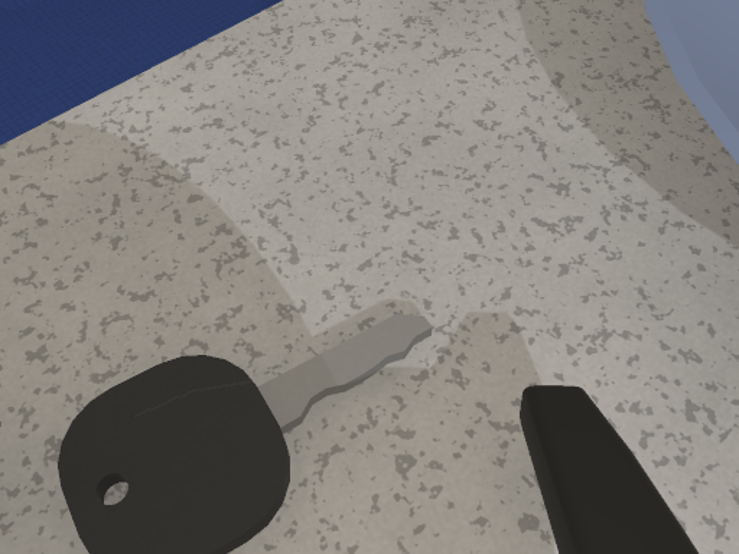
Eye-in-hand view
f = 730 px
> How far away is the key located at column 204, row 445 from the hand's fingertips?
It measures 0.010 meters.
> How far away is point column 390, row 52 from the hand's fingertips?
It measures 0.082 meters.
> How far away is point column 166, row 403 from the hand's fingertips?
It measures 0.015 meters.
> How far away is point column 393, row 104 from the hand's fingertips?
It measures 0.068 meters.
